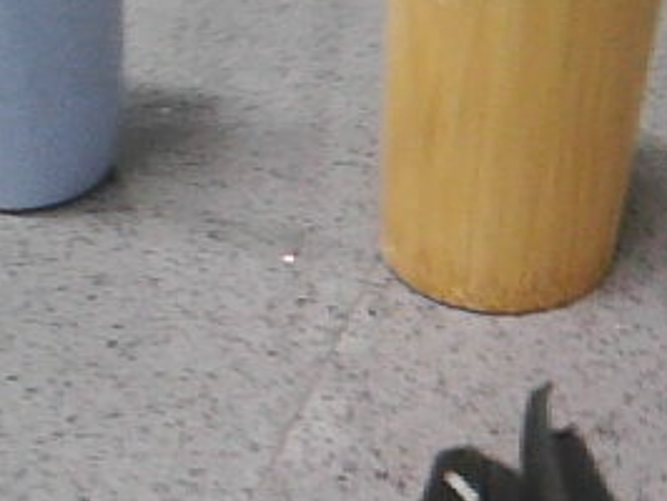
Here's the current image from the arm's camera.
Query: Which sits further from the lens, the surface at 495,489 or the surface at 259,261? Answer in JSON.
Result: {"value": "surface at 259,261"}
Query: What's the distance to the surface at 560,229 from the camera position, in cm? A rough figure will do. Answer in JSON.
Result: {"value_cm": 36}
Query: From the camera, how far is the surface at 344,236, in cm? A rough figure will do. Answer in JSON.
Result: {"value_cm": 41}
Query: Give an estimate of the distance between the surface at 26,251 and the surface at 344,236. (Unit: cm) A rough figure will do. Answer in JSON.
Result: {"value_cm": 10}
